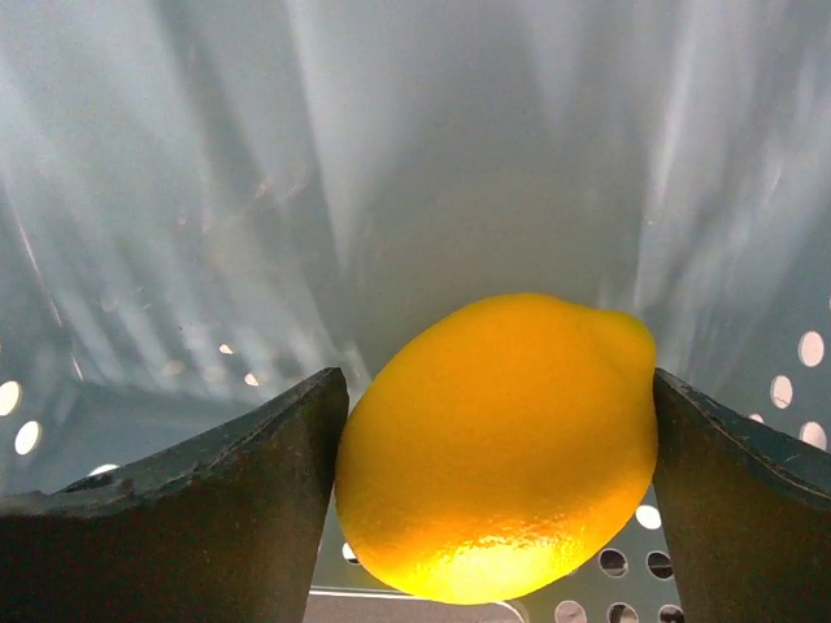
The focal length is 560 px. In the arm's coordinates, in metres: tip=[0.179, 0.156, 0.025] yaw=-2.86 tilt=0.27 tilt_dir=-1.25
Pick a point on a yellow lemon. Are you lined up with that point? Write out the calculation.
Yellow lemon: at (499, 454)
Going straight down, the gripper lands at: (492, 378)
Offset right in the image ≈ 0.002 m
Offset up in the image ≈ 0.007 m (measured parallel to the ground, though from here the point appears below the landing spot)
Image right, in the arm's axes = (cos(yaw), sin(yaw)) = (cos(-2.86), sin(-2.86)) = (-0.961, -0.278)
Image up, in the arm's axes = (-sin(yaw), cos(yaw)) = (0.278, -0.961)
Move = offset right * image right + offset up * image up = 0.002 * (-0.961, -0.278) + 0.007 * (0.278, -0.961) = (0.000, -0.007) m
New position = tip + move = (0.179, 0.156) + (0.000, -0.007) = (0.179, 0.149) m
Length of the move = sqrt(0.000^2 + (-0.007)^2) = 0.007 m
Lined up (within 0.02 m)? 0.007 < 0.02, so yes
